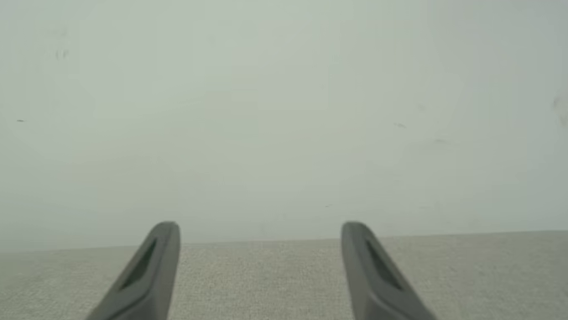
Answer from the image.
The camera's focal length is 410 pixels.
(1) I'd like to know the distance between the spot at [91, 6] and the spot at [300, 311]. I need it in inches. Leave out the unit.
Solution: 20.8
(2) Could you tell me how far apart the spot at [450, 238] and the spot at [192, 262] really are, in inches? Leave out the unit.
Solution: 11.6
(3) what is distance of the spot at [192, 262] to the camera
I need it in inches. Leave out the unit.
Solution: 17.7
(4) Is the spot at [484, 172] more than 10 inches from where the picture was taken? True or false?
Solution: true
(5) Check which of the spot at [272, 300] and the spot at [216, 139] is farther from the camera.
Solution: spot at [216, 139]
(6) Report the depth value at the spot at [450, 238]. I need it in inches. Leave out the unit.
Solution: 18.5
